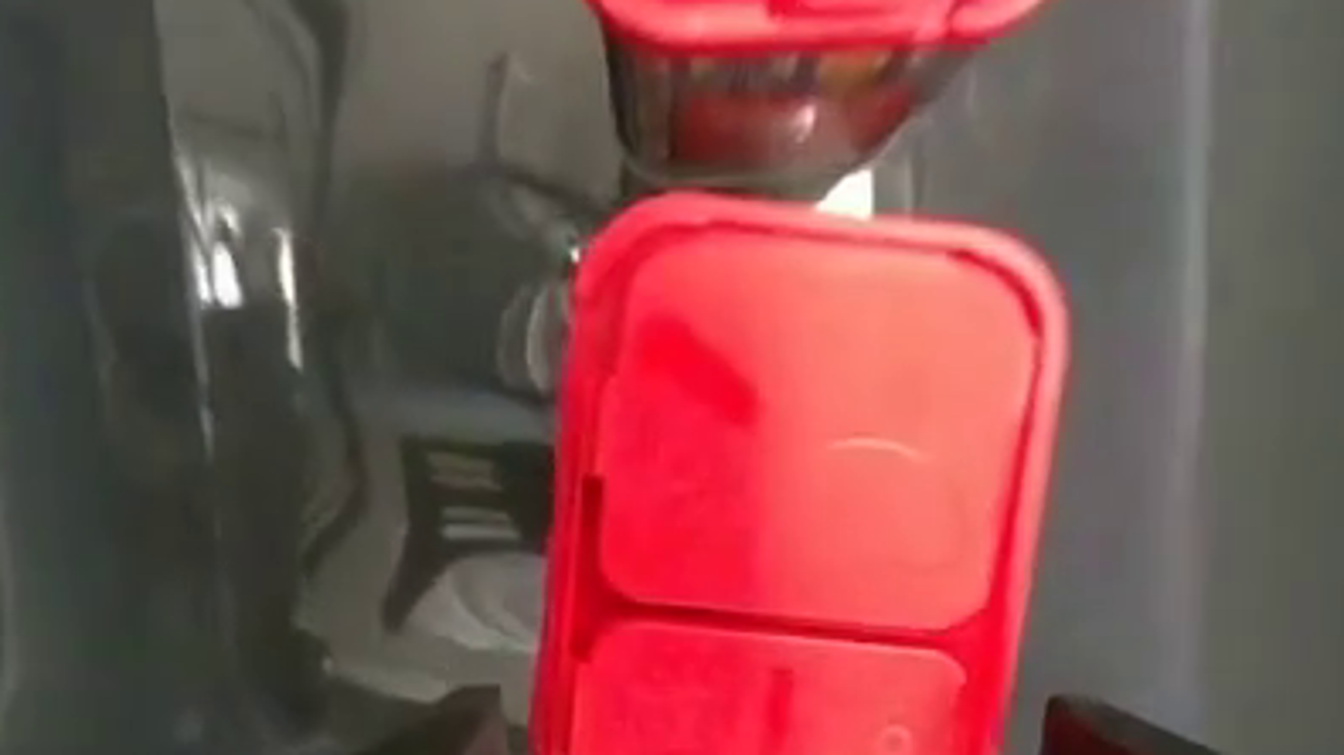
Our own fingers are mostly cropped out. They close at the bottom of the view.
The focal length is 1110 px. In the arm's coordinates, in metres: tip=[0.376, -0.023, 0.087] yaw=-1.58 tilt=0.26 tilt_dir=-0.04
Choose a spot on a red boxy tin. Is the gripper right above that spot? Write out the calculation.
Red boxy tin: pixel (818, 355)
Spot straight below the gripper: (780, 733)
Offset right in the picture ≈ 0.004 m
Offset up in the picture ≈ 0.037 m
Picture right, in the arm's axes = (cos(yaw), sin(yaw)) = (cos(-1.58), sin(-1.58)) = (-0.009, -1.000)
Picture up, in the arm's axes = (-sin(yaw), cos(yaw)) = (1.000, -0.009)
Move = offset right × picture right + offset up × picture up = 0.004 × (-0.009, -1.000) + 0.037 × (1.000, -0.009) = (0.037, -0.004) m
Goal = tip + move = (0.376, -0.023) + (0.037, -0.004) = (0.413, -0.027) m
Length of the move = √(0.037² + (-0.004)²) = 0.037 m
Lined up (within 0.02 m)? 0.037 ≥ 0.02, so no
